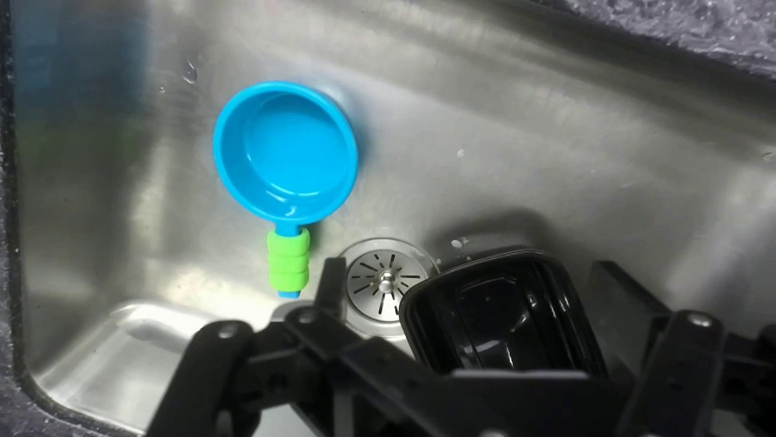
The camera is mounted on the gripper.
- From this photo, how wide is the ribbed bright green handle at (288, 260) (cm)?
- 3.6 cm.
- what is distance of the sink at (522, 121) to the camera
(in cm)
- 36.6 cm.
- Straight-line distance, the ribbed bright green handle at (288, 260) to the light blue bowl at (294, 142) (cm)?
- 10.5 cm.
- Can you tell how far the glossy black box at (510, 309) is from the camera (cm)?
- 42.7 cm.
